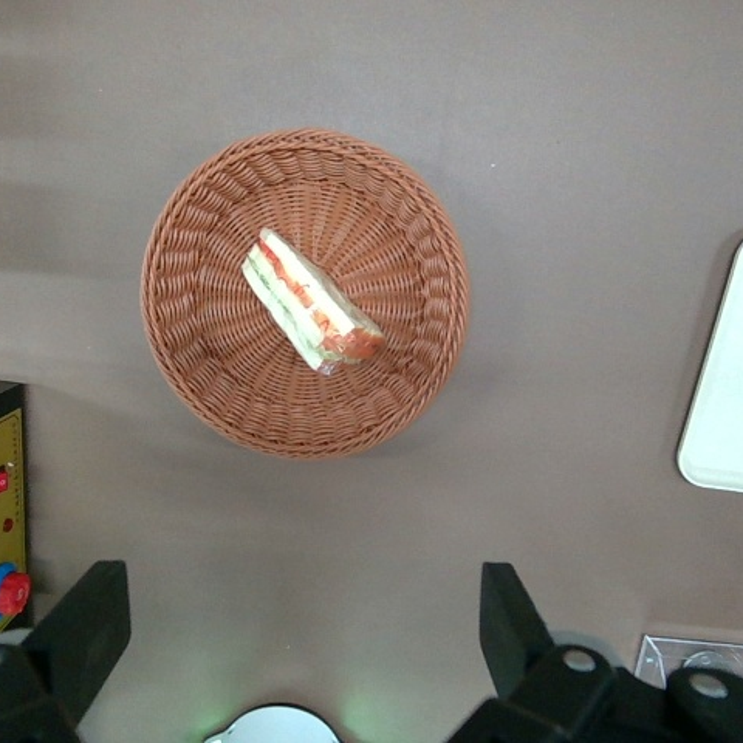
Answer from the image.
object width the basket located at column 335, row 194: 288 millimetres
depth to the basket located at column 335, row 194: 550 millimetres
